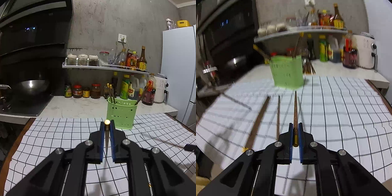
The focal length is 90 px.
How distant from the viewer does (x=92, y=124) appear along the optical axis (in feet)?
1.53

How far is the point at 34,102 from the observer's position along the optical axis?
60.8 centimetres

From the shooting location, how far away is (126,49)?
33.00 inches

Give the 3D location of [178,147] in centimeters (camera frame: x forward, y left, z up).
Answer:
(26.6, -35.9, -22.3)

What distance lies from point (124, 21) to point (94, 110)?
950 mm

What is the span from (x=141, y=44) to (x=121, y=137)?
108.2cm

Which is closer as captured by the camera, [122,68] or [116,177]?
[116,177]

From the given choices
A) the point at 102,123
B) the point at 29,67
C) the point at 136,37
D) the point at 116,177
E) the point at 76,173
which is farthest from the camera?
the point at 136,37

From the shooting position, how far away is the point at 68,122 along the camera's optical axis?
46.5 cm

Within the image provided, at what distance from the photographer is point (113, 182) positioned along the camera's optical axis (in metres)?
0.18

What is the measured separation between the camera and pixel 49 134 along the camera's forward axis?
352 millimetres

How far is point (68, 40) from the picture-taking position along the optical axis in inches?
28.89

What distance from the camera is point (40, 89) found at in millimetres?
614

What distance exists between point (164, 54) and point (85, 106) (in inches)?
42.58

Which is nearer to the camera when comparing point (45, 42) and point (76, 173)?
point (76, 173)

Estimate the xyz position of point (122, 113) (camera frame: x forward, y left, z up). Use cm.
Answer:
(42.0, -11.2, -7.2)

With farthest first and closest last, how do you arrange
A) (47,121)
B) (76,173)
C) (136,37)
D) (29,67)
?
(136,37) → (29,67) → (47,121) → (76,173)

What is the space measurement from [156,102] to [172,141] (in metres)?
0.63

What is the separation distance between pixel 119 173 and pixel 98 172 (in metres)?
0.06

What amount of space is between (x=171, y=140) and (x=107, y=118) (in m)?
0.35

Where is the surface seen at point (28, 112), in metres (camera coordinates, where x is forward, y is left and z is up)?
(0.493, 0.465, -0.087)

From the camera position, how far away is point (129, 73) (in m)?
0.89

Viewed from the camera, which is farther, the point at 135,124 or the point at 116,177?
the point at 135,124
